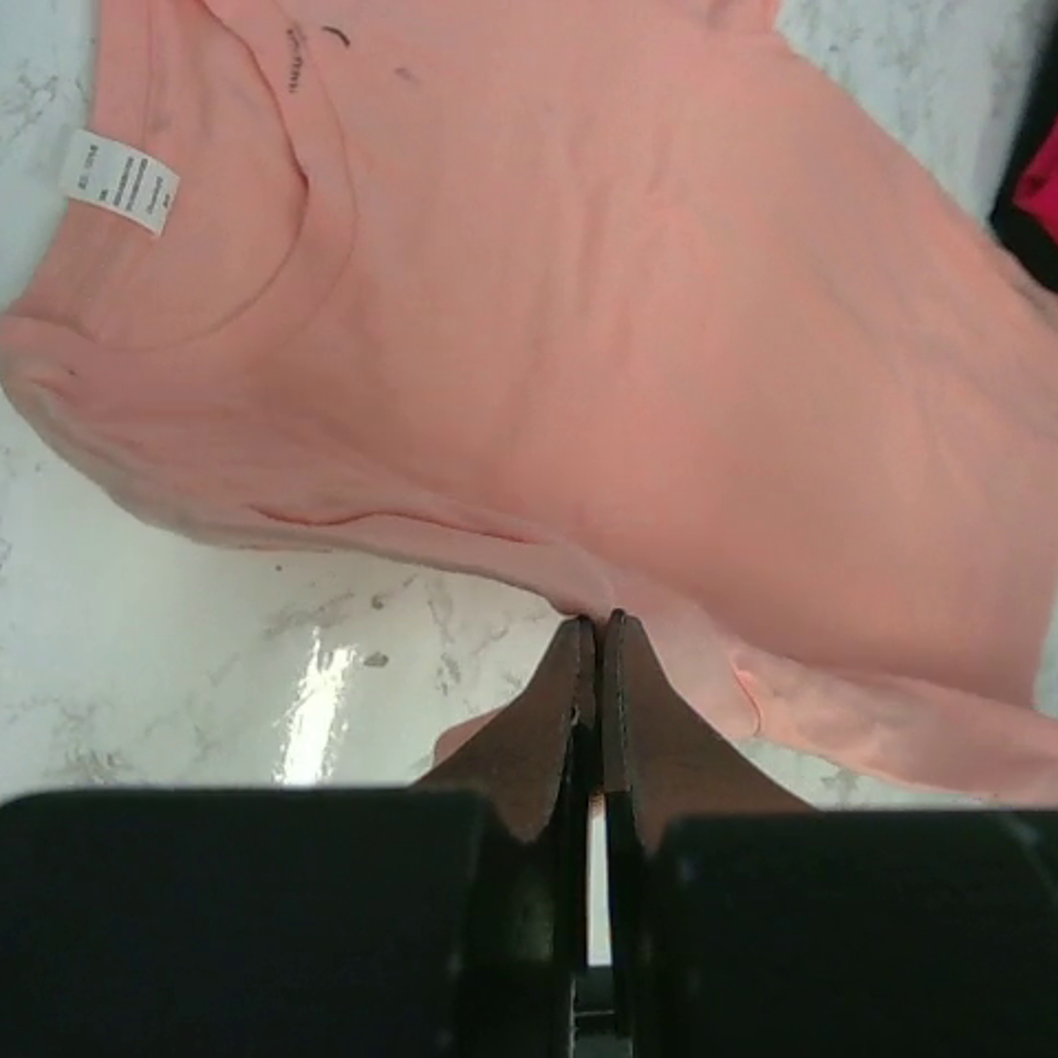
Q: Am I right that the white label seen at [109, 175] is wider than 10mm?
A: Yes.
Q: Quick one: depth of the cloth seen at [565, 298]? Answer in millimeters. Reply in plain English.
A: Measured from the camera, the cloth seen at [565, 298] is 412mm away.
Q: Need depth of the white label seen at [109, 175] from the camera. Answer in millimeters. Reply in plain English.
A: The camera sees the white label seen at [109, 175] at a depth of 309mm.
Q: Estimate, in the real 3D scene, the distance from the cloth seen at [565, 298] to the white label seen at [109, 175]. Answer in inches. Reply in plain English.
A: As the crow flies, the cloth seen at [565, 298] to the white label seen at [109, 175] is 7.5in.
